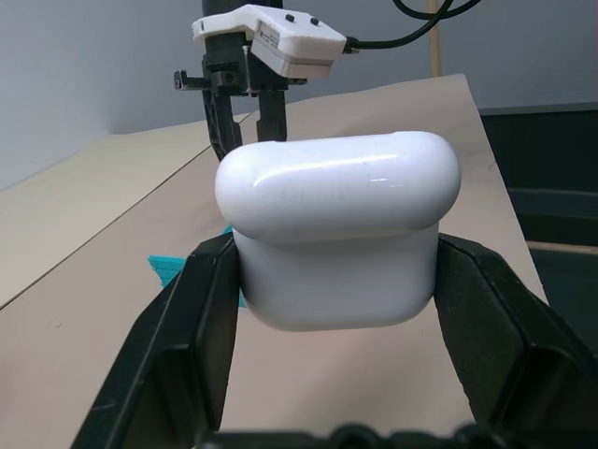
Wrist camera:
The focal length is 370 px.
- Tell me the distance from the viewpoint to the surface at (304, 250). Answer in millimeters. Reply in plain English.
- The z-distance from the camera to the surface at (304, 250) is 83 mm.
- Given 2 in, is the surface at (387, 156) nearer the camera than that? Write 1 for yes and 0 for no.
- 0
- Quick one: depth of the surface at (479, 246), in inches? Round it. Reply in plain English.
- The surface at (479, 246) sits 3 in from the camera.
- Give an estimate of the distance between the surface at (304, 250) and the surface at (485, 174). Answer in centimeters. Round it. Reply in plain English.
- The estimated distance from the surface at (485, 174) to the surface at (304, 250) is 25 cm.
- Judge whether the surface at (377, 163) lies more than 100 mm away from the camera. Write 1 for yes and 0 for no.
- 0
